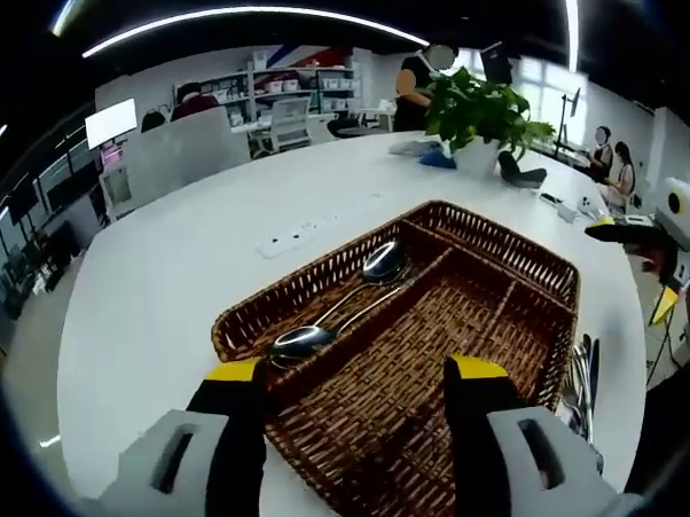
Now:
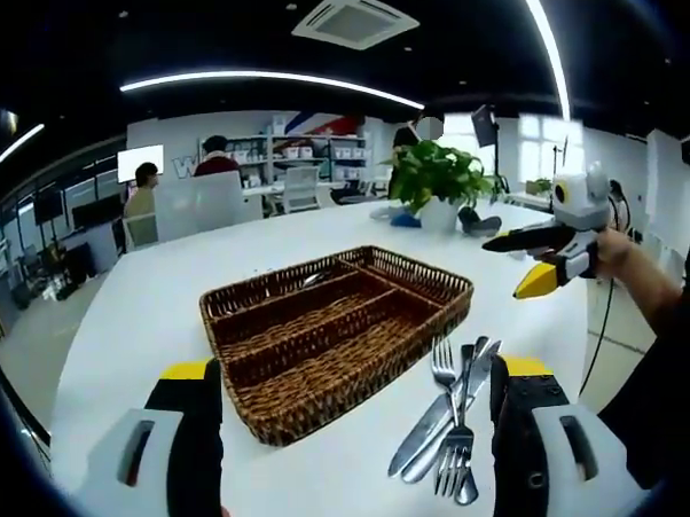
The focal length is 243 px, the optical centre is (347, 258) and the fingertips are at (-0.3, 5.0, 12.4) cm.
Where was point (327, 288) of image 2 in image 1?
[420, 282]
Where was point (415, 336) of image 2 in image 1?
[559, 359]
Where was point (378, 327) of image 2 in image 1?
[496, 337]
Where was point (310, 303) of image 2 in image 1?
[396, 308]
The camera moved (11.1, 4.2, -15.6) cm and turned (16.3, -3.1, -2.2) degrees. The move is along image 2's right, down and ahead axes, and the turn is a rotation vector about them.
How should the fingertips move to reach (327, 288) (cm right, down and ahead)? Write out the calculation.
In image 1: (420, 282)
Lens distortion: small
Without the rotation = (420, 282) rotated by (-16.3, 3.1, 2.2) degrees = (438, 361)
Disparity in x = 438 − 327 = 111 px
Pixels from centre = 438 − 347 = 91 px
Depth = (focal length × move right − pixels from centre × move ahead) ÷ disparity = (243 × 11.1 − 91 × (-15.6)) ÷ 111 = (2697.3 − (-1419.6)) ÷ 111 = 4116.9 ÷ 111 = 37.1 cm
Right of the camera = (x − centre x) × depth ÷ focal length = (327 − 347) × 37.1 ÷ 243 = -3.1 cm
Down from the camera = (y − centre y) × depth ÷ focal length = (288 − 258) × 37.1 ÷ 243 = 4.6 cm
Offset = (right, down, depth) − fingertips = (-3.1, 4.6, 37.1) − (-0.3, 5.0, 12.4) = (-2.8, -0.4, 24.7) cm
Between the fingers? no
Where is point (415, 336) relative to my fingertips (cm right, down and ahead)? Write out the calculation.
In image 1: (559, 359)
Lens distortion: too large to triangulate
Estimated depth ≈ 24.0 cm
Right of the camera ≈ 7.2 cm
Down from the camera ≈ 8.3 cm
Offset = (right, down, depth) − fingertips = (7.2, 8.3, 24.0) − (-0.3, 5.0, 12.4) = (7.5, 3.3, 11.6) cm
Between the fingers? no
